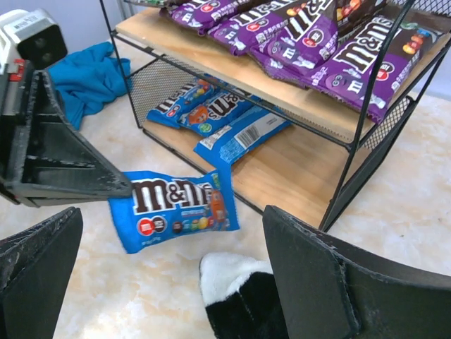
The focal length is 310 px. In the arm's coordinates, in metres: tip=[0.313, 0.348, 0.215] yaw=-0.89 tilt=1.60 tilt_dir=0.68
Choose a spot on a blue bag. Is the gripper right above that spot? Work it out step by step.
Blue bag: at (245, 133)
Spot straight below the gripper: (204, 327)
Offset right in the picture ≈ 0.067 m
Offset up in the picture ≈ 0.212 m
Picture right, in the arm's axes = (cos(yaw), sin(yaw)) = (cos(-0.89), sin(-0.89)) = (0.629, -0.777)
Picture up, in the arm's axes = (-sin(yaw), cos(yaw)) = (0.777, 0.629)
Move = offset right × picture right + offset up × picture up = 0.067 × (0.629, -0.777) + 0.212 × (0.777, 0.629) = (0.207, 0.081) m
Goal = tip + move = (0.313, 0.348) + (0.207, 0.081) = (0.520, 0.429) m
Length of the move = √(0.207² + 0.081²) = 0.222 m
Lined up (within 0.02 m)? 0.222 ≥ 0.02, so no
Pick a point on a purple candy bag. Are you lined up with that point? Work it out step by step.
Purple candy bag: at (339, 78)
Spot straight below the gripper: (204, 327)
Offset right in the picture ≈ 0.115 m
Offset up in the picture ≈ 0.105 m
Picture right, in the arm's axes = (cos(yaw), sin(yaw)) = (cos(-0.89), sin(-0.89)) = (0.629, -0.777)
Picture up, in the arm's axes = (-sin(yaw), cos(yaw)) = (0.777, 0.629)
Move = offset right × picture right + offset up × picture up = 0.115 × (0.629, -0.777) + 0.105 × (0.777, 0.629) = (0.154, -0.023) m
Goal = tip + move = (0.313, 0.348) + (0.154, -0.023) = (0.467, 0.325) m
Length of the move = √(0.154² + (-0.023)²) = 0.156 m
Lined up (within 0.02 m)? 0.156 ≥ 0.02, so no
